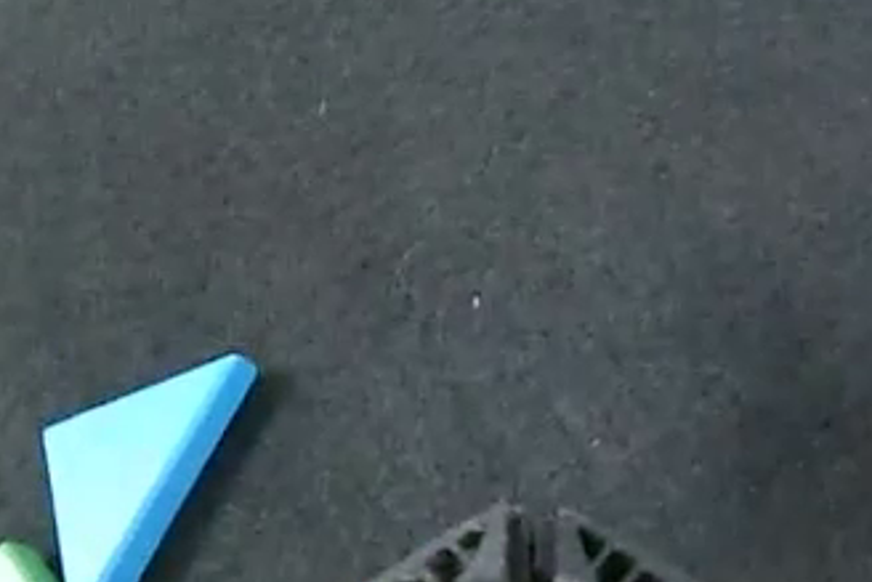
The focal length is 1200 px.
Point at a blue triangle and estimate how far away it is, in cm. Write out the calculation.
Position in the image: (136, 471)
Edges: (45, 426), (183, 506)
Size in the image = √((183 - 45)² + (506 - 426)²) = 160 px
Physical size ≈ 2.6 cm
Distance = focal length · physical size / size in the image = 1200 · 2.6 / 160 = 19.5 cm
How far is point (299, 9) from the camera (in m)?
0.22
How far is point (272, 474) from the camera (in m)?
0.19
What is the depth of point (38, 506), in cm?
19.7
